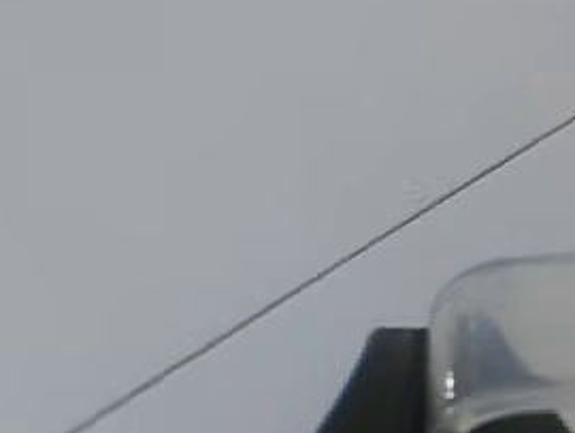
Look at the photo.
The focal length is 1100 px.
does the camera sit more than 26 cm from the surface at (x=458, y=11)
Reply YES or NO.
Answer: YES
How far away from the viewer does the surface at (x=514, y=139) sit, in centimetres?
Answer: 49.9 cm
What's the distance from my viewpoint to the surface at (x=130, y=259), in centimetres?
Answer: 53.4 cm
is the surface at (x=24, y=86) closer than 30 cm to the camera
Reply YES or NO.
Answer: NO
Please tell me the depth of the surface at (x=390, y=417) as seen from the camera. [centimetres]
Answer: 9.8 cm
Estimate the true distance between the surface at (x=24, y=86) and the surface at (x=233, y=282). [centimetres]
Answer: 15.0 cm
